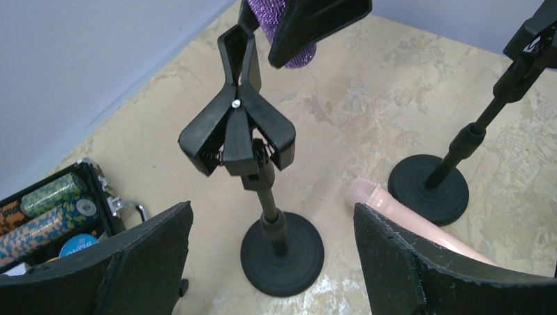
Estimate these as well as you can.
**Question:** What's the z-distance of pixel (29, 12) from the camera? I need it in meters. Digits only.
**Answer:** 0.418

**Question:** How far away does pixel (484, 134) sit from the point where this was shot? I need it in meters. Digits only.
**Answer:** 0.297

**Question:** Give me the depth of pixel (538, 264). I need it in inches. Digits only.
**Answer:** 14.4

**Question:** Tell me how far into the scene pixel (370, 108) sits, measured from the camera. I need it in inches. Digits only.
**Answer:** 20.1

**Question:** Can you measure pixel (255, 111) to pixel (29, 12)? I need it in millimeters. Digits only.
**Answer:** 467

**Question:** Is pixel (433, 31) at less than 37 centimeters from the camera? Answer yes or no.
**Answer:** no

